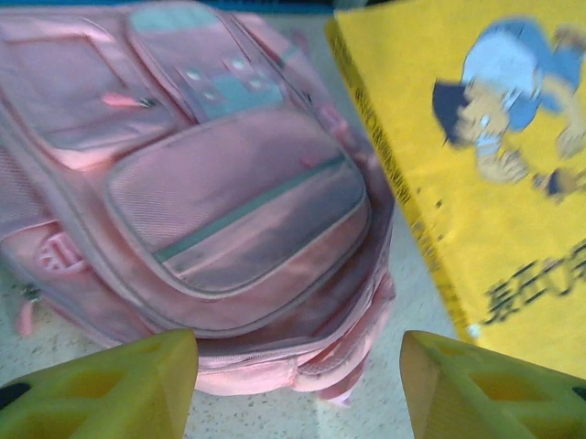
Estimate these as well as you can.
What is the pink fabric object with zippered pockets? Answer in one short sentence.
It is a backpack.
Is the backpack near x=238, y=202 at a shallower depth than the bright yellow book near x=494, y=182? Return JSON.
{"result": false}
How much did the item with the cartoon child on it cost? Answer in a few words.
Can't tell from the photo.
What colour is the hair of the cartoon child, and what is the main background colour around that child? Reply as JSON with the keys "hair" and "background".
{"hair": "dark blue", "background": "yellow"}
Looking at this photo, what's the depth of pixel x=177, y=80? In inches, please. Return JSON.
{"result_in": 14.1}
